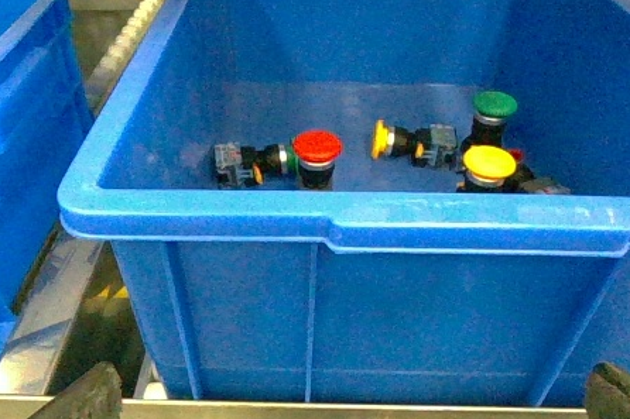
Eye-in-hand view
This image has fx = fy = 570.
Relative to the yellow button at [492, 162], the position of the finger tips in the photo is lower.
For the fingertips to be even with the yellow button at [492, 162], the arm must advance 35.9 cm.
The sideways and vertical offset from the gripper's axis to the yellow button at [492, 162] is 15.5 cm right and 9.9 cm down.
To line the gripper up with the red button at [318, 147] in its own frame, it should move 1.2 cm right and 9.2 cm down.
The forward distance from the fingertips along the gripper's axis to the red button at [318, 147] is 37.6 cm.
